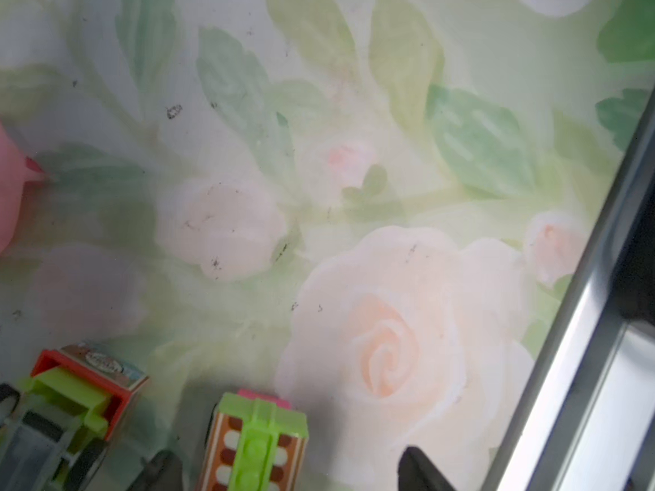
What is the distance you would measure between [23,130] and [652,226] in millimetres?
218

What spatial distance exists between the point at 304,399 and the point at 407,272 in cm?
5.3

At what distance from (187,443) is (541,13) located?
18.8cm

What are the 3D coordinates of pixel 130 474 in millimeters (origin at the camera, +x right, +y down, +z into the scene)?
(-64, 70, 118)

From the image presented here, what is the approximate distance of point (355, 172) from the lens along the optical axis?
0.440 ft

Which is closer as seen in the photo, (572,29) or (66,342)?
(66,342)

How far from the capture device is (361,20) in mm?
137

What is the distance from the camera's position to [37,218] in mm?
118

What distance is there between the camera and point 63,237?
0.119 meters

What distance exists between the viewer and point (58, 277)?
118 millimetres

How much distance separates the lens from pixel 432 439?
133 millimetres

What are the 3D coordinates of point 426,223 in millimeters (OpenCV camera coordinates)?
(34, -7, 137)

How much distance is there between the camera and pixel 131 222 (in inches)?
4.83

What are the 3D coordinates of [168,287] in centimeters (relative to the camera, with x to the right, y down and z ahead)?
(-5.4, 1.4, 12.3)

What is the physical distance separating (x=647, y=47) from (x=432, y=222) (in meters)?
0.102

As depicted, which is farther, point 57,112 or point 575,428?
point 575,428

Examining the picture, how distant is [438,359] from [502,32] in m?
0.112

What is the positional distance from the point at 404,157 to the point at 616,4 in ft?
0.317

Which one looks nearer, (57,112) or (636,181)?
(57,112)

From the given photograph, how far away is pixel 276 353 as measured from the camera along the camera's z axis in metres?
0.127

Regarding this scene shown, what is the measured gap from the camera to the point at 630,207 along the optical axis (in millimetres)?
148
